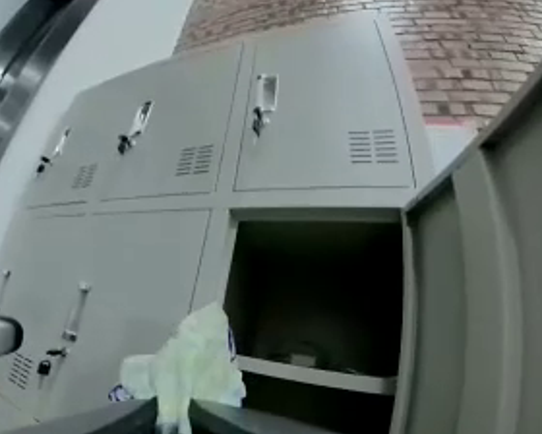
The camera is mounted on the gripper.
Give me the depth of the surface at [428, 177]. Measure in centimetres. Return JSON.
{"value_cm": 40.8}
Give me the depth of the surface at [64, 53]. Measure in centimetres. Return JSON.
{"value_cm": 77.3}
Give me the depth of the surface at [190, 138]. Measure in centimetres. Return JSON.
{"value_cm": 54.3}
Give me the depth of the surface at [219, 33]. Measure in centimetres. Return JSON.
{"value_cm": 146.6}
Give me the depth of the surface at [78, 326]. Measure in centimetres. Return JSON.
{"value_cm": 40.0}
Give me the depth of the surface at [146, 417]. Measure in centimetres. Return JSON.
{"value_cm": 8.2}
